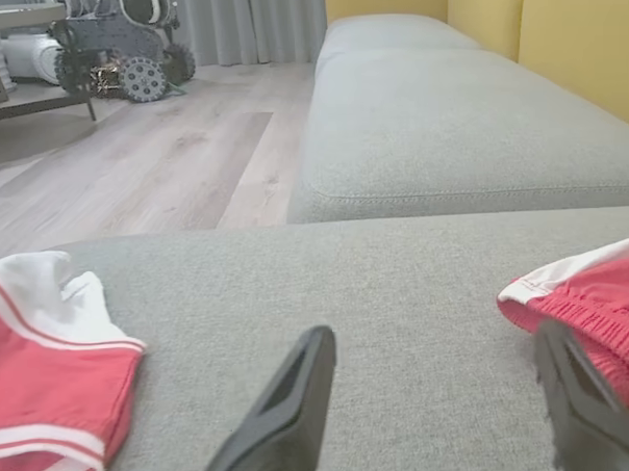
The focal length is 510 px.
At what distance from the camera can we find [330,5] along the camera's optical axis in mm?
2778

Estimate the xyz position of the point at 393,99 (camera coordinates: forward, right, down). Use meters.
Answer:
(0.911, 0.138, -0.237)

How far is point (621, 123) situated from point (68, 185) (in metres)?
1.58

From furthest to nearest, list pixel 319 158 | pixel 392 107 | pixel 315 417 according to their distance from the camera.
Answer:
1. pixel 392 107
2. pixel 319 158
3. pixel 315 417

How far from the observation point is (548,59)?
50.07 inches

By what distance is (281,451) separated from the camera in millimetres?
74

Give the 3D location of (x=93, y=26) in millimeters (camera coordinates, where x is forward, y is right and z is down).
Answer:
(2864, -1045, -1006)

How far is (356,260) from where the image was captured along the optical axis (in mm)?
385

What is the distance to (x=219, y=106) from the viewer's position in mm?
2613

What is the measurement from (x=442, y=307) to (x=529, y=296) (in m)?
0.07

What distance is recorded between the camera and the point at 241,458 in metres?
0.07

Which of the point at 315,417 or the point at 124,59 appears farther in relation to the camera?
the point at 124,59

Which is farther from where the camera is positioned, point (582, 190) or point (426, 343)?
point (582, 190)

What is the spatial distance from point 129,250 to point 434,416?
0.31m

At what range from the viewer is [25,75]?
331.1 centimetres

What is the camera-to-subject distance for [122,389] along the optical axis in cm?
27.0

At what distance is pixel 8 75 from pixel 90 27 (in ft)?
2.22

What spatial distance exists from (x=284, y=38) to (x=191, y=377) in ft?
11.91

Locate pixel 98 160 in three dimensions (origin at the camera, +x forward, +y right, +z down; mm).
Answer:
(1958, -713, -245)

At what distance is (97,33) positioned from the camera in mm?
2872

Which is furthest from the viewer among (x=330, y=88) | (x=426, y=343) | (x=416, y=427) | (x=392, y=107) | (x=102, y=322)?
(x=330, y=88)

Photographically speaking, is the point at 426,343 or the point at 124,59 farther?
the point at 124,59

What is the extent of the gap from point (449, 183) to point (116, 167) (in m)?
1.50
